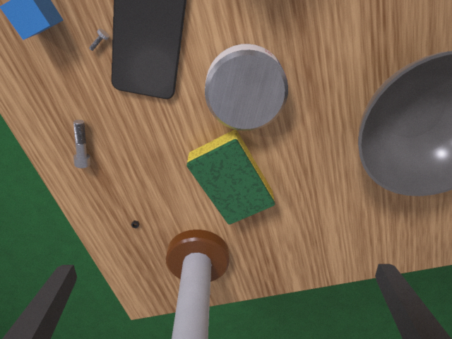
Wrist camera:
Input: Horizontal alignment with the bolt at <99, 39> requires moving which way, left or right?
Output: left
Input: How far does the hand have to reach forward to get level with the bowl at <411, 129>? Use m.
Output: about 0.286 m
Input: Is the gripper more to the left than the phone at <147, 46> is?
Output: no
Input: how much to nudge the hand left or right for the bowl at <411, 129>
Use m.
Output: right by 0.215 m
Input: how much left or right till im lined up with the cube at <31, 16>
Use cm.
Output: left by 17.7 cm
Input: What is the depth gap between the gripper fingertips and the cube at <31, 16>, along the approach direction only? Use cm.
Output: about 25.9 cm
